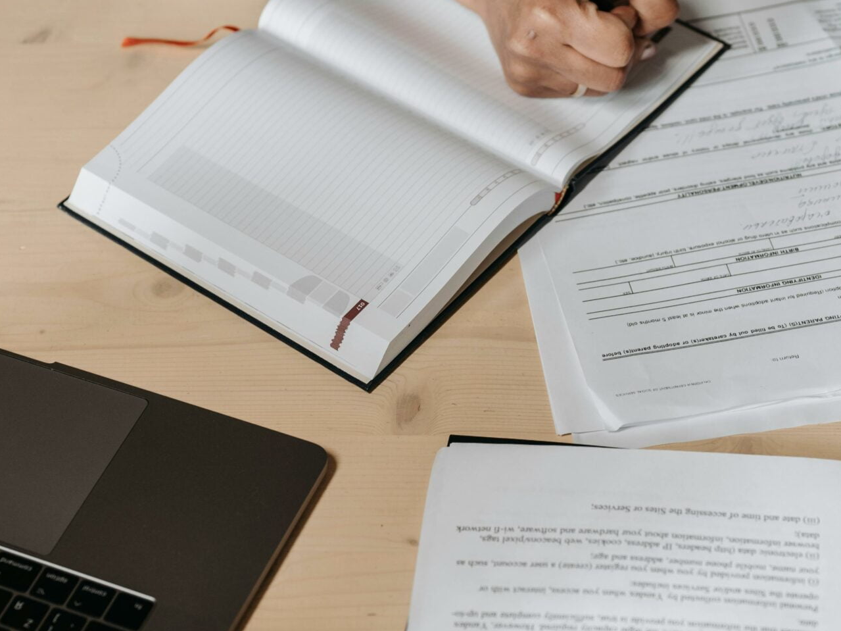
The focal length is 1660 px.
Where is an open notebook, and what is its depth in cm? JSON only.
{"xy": [356, 165], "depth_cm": 78.3}
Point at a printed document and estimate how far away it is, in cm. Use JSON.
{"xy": [767, 241], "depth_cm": 77.0}
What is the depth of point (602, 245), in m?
0.773
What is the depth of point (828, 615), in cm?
64.7
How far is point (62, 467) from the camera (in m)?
0.703
